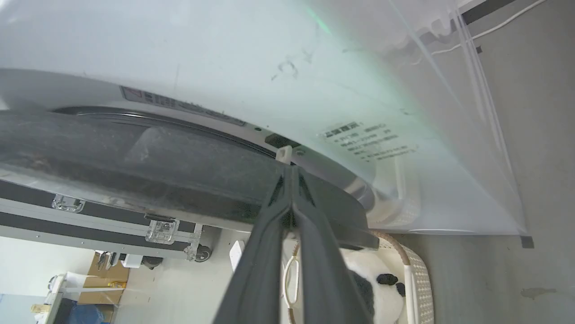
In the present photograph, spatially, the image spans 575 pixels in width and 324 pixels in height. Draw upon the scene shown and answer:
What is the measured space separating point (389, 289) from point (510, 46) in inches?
23.99

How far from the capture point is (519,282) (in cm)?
35.3

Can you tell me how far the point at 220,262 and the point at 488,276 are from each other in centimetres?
109.5

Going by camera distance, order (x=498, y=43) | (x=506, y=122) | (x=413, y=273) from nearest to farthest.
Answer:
1. (x=413, y=273)
2. (x=506, y=122)
3. (x=498, y=43)

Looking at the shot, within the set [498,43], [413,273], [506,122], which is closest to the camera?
[413,273]

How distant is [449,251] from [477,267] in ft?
0.17

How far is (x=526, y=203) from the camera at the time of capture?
0.38m

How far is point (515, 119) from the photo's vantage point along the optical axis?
0.43 meters

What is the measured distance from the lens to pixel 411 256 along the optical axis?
0.39 m

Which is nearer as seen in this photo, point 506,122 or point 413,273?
point 413,273

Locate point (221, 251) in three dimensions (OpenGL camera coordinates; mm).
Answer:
(-350, -498, -1191)

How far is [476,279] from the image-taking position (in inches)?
15.74

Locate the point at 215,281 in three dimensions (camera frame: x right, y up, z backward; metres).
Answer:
(-0.358, -0.626, -1.117)

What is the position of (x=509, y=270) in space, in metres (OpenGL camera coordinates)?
(0.396, -0.197, -0.369)

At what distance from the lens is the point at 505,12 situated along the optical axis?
0.51 metres

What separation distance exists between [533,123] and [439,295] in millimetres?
390

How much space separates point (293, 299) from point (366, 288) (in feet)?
0.64

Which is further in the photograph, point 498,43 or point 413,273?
point 498,43

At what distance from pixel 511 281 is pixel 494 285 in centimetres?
2.7

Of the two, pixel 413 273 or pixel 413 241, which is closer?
pixel 413 273

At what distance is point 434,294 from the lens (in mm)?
441

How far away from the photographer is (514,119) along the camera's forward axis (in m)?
0.44

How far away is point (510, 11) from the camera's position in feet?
1.64
